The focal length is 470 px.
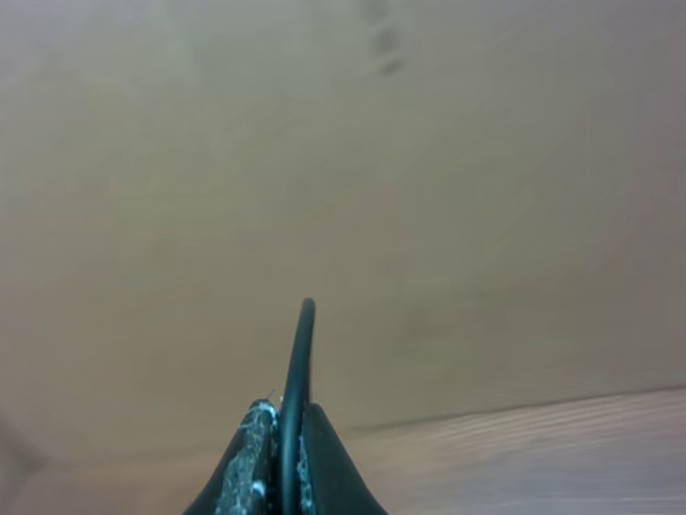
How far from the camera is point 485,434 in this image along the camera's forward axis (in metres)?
0.676

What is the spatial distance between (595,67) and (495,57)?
87mm

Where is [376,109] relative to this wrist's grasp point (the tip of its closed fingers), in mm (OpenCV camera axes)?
(41, -180, 365)

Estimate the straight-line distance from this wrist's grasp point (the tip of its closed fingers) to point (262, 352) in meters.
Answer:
0.599

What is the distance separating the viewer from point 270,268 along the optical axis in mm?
582

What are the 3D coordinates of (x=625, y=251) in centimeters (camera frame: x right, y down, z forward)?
(30.8, -0.7, 53.8)

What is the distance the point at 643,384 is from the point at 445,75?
19.71 inches

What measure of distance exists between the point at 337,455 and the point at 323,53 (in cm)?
42.1

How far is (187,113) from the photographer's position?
46.8 centimetres

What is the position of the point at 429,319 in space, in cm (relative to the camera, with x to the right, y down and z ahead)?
(11.1, 8.1, 61.7)

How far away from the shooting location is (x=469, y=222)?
529mm

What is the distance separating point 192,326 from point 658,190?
1.908ft

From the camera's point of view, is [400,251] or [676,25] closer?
[676,25]

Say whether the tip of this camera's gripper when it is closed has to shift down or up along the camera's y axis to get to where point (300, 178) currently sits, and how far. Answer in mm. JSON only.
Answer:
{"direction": "up", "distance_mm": 121}

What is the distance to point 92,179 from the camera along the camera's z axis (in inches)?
20.50

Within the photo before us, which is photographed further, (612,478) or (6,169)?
(612,478)

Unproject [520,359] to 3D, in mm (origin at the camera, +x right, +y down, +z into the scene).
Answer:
(236, 137, 645)

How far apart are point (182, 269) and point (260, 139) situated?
0.713ft

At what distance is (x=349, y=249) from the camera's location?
55.9cm

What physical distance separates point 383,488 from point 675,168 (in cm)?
52.4

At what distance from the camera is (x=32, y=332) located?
0.693 m

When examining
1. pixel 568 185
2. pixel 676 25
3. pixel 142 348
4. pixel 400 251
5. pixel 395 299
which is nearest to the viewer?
pixel 676 25

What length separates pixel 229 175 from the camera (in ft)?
1.669

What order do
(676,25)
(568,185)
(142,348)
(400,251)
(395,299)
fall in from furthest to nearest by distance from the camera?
(142,348) → (395,299) → (400,251) → (568,185) → (676,25)

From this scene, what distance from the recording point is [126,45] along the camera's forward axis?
1.407ft

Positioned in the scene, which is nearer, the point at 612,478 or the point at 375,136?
the point at 375,136

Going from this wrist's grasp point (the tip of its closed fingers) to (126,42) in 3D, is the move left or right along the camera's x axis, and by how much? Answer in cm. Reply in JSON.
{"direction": "left", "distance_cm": 20.0}
